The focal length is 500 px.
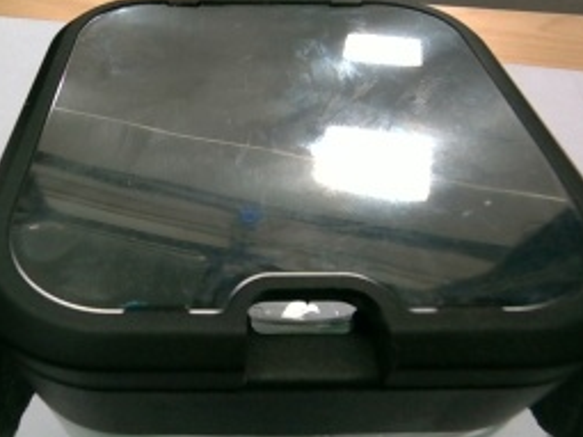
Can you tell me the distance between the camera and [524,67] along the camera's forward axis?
0.883 feet

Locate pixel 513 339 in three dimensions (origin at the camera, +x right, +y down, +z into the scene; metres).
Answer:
(0.025, 0.014, 0.061)

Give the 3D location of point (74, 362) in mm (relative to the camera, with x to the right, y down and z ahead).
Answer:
(-25, 17, 54)

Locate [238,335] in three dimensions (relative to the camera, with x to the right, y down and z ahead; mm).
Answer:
(-6, 13, 57)

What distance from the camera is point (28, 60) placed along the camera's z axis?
0.257 metres

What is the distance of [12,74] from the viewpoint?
9.78 inches

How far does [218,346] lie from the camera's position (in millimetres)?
57

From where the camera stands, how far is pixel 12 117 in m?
0.227

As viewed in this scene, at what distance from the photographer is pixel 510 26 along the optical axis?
1.086 feet

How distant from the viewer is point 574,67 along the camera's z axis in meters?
0.307

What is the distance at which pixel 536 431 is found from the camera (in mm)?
153

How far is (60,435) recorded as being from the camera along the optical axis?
0.467 ft
